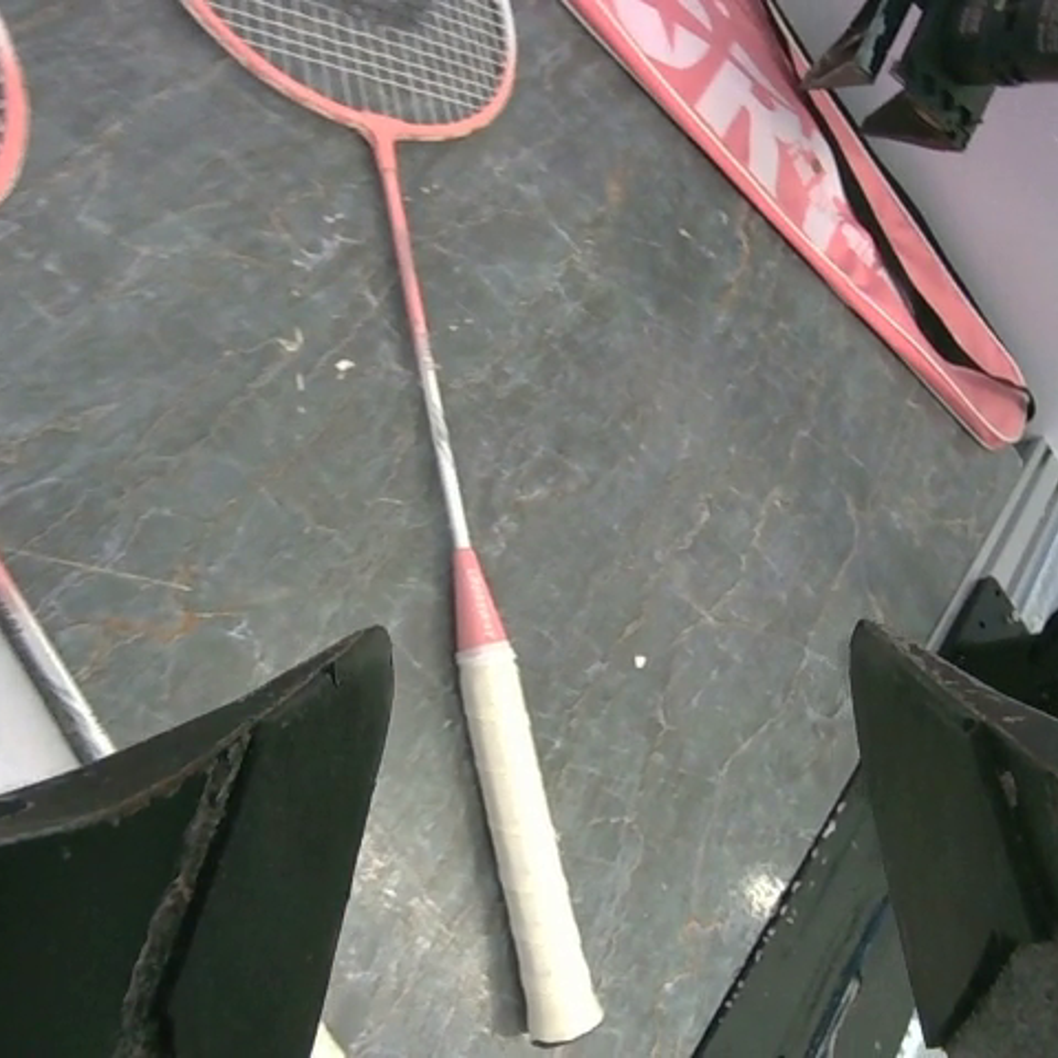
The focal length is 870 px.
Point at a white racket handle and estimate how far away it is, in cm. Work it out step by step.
Location: (565, 1012)
Edges: (496, 851), (554, 837)
Apparent size = sqrt((554 - 496)**2 + (851 - 837)**2) = 60 px
Real size ~ 2.5 cm
Distance = focal length * real size / apparent size = 870 * 2.5 / 60 = 36.2 cm
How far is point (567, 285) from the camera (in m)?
0.488
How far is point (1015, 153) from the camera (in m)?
0.678
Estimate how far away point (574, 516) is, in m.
0.447
